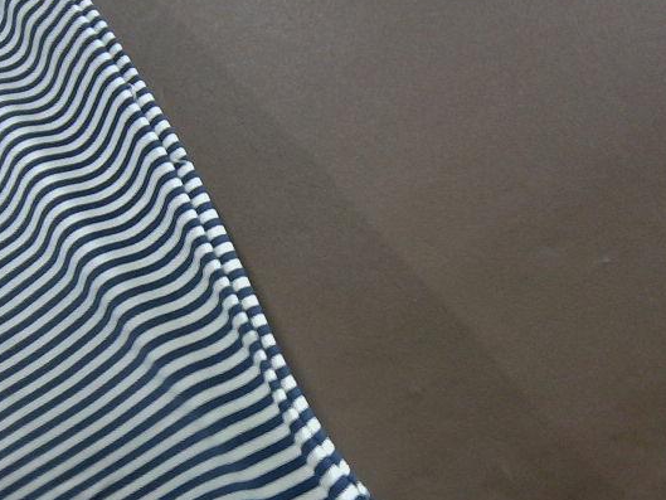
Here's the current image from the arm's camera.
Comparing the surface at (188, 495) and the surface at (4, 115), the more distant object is the surface at (4, 115).
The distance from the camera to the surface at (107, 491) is 190 millimeters.
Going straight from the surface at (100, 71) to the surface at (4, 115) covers 44 millimeters.
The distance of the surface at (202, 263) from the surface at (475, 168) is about 101 millimeters.
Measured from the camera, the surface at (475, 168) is 205 millimeters away.
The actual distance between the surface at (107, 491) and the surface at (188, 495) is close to 29 millimeters.
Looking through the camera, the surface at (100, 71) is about 217 millimeters away.
